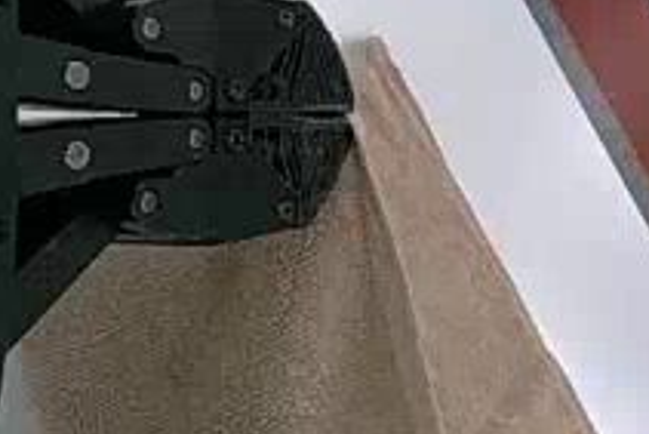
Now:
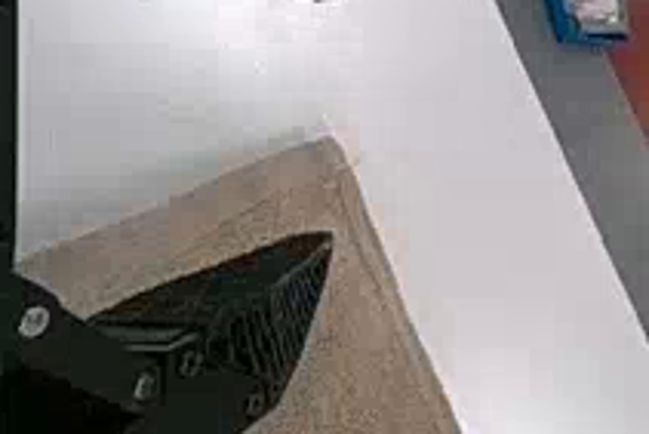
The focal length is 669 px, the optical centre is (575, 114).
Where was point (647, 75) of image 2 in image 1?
out of view
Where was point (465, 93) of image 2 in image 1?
out of view
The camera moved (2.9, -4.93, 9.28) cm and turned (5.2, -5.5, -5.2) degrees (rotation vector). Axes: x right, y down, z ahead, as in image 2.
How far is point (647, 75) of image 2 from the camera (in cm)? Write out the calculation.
Match in image 1: out of view, so can't triangulate
Depth by eye ≈ 235.8 cm
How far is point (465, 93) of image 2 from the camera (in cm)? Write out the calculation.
Match in image 1: out of view, so can't triangulate
Depth by eye ≈ 35.7 cm
